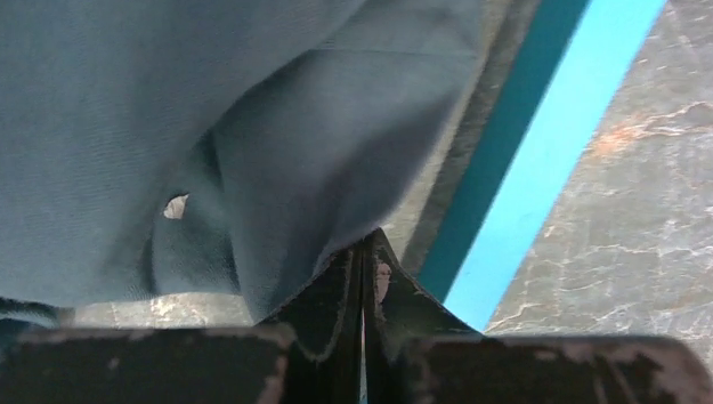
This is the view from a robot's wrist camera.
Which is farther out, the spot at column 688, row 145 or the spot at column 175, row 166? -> The spot at column 688, row 145
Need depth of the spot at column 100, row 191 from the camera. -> 9.7 centimetres
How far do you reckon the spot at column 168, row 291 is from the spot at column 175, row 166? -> 4.7 centimetres
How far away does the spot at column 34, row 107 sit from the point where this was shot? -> 9.0 centimetres
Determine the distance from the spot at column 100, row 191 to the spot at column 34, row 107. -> 1.9 centimetres
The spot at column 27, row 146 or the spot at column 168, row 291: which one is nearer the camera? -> The spot at column 27, row 146
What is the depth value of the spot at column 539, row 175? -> 13.4 centimetres
